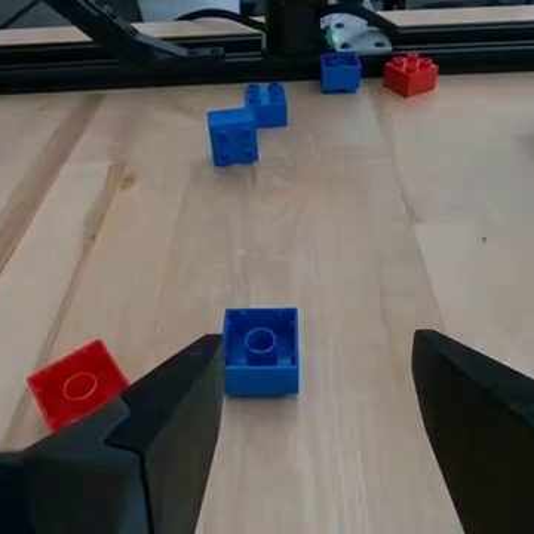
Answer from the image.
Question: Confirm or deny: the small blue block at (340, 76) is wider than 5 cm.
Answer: nope

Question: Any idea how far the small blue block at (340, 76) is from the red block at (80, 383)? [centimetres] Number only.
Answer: 32.6

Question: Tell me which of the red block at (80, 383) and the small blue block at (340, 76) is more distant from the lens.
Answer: small blue block

